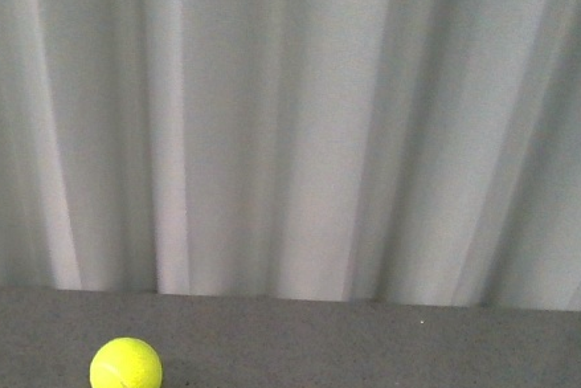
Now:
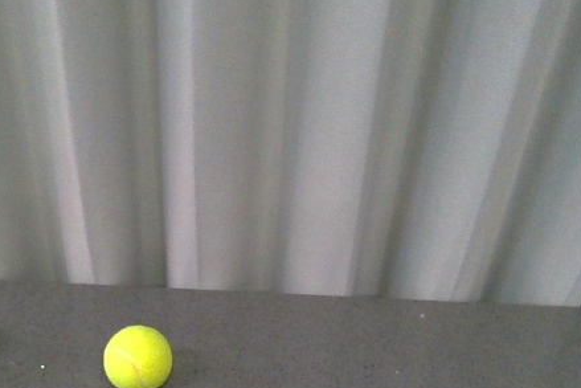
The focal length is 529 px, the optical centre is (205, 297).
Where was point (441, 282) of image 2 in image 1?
[441, 287]
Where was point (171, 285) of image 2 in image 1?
[162, 290]
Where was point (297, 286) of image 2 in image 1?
[292, 291]
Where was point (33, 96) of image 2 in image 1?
[15, 94]
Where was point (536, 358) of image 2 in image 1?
[540, 366]
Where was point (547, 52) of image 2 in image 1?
[552, 48]
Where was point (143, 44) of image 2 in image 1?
[130, 40]
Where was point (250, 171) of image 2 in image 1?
[243, 173]
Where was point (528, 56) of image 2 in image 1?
[533, 53]
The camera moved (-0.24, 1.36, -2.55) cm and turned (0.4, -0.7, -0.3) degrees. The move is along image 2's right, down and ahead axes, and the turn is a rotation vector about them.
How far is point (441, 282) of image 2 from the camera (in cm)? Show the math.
In image 1: (441, 287)
Lens distortion: small
With the camera's turn undone = (441, 287) rotated by (-0.4, 0.7, 0.3) degrees = (449, 292)
Parallax in y = 292 - 282 = 10 px
Pixels from centre = 292 - 297 = -5 px
Depth = (focal length · move down - pixels from centre · move ahead) / parallax = (529 · 1.36 - (-5) · (-2.55)) / 10 = (719.44 - 12.75) / 10 = 706.69 / 10 = 70.7 cm
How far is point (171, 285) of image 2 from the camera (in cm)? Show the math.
In image 1: (162, 290)
Lens distortion: small
With the camera's turn undone = (162, 290) rotated by (-0.4, 0.7, 0.3) degrees = (169, 293)
Parallax in y = 293 - 285 = 8 px, too small to triangulate
Depth ≈ 74.4 cm
